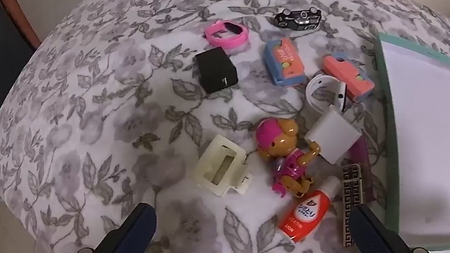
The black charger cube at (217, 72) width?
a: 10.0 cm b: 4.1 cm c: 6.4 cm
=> b
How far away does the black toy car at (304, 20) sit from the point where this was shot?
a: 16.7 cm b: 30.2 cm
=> b
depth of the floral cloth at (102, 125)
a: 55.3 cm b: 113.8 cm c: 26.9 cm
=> c
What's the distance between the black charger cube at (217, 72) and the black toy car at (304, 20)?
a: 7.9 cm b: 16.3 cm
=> b
